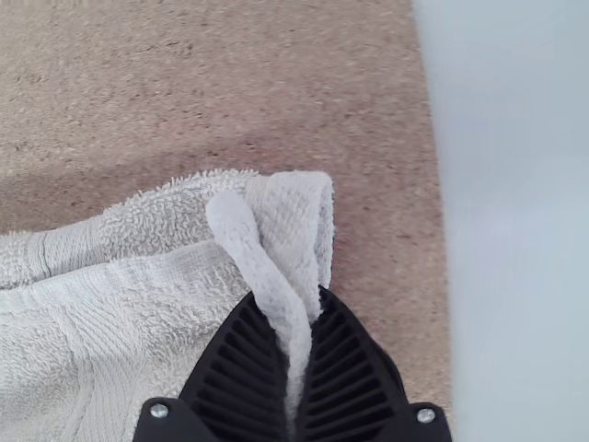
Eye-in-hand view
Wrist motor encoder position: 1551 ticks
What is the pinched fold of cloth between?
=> The pinched fold is between the two black ribbed gripper fingers.
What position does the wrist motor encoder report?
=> The wrist motor encoder reports 1551 ticks.
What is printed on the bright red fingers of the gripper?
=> The gripper fingers are black, not red.
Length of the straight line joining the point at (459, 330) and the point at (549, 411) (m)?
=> 0.039 meters
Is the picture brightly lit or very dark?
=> Brightly lit.
